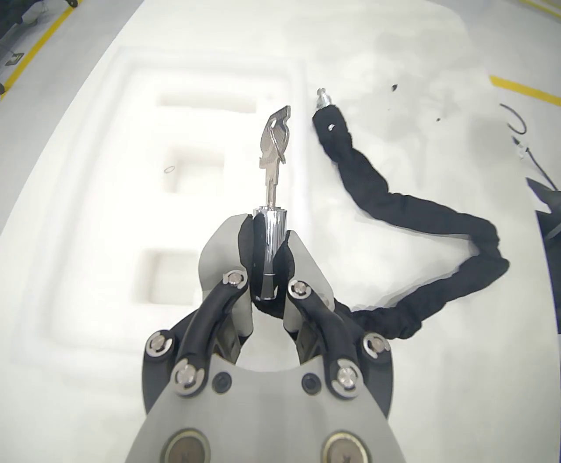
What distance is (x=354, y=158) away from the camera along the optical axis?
21.2 centimetres

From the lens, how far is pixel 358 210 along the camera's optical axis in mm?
216

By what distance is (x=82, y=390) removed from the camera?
15.0 cm

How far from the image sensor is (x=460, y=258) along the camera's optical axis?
0.205 meters

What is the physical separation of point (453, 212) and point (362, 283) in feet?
0.411

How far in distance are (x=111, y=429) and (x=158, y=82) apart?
32.4cm

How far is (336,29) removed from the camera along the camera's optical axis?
310 millimetres

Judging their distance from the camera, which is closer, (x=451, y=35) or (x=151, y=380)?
(x=151, y=380)

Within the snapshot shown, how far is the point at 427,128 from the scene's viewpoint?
25.9cm

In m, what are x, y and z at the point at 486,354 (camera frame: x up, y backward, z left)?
(-0.111, -0.177, -0.203)

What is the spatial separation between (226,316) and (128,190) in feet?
0.544

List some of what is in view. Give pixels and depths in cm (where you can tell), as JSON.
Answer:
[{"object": "shiny lock", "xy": [272, 250], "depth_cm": 10.5}, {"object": "black chain", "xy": [394, 207]}, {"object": "key", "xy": [273, 148], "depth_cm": 11.9}, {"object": "small metal pin", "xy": [323, 97], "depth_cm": 25.6}]

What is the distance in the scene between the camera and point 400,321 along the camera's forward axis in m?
0.160

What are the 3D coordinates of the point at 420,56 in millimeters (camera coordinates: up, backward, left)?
(282, -304, -241)

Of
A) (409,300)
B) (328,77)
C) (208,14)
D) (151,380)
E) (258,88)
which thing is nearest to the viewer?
(151,380)

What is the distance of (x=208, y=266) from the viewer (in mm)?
90

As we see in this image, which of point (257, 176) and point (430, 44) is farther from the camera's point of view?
point (430, 44)

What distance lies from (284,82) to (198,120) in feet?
0.326
